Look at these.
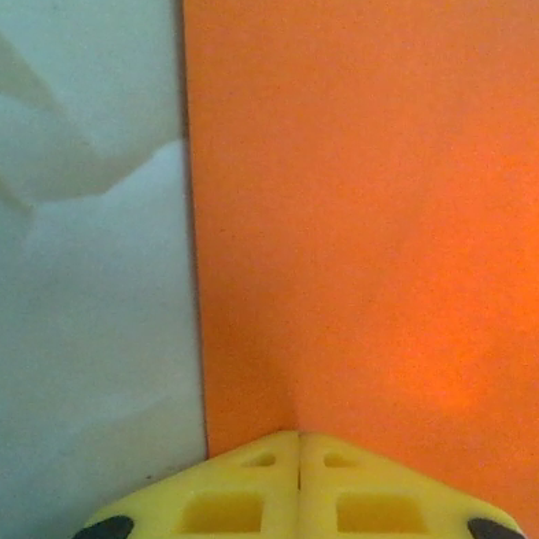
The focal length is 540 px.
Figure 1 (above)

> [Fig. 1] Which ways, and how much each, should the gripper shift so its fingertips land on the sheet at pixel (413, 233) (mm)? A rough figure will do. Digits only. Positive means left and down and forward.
-21, -33, 22
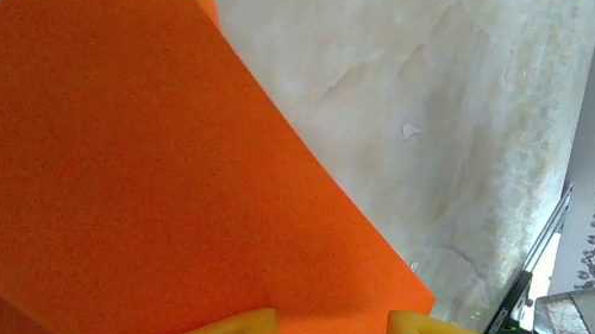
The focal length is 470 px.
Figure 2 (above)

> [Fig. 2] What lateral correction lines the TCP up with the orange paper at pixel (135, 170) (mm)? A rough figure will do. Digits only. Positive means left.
30
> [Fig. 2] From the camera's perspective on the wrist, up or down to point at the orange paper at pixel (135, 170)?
up
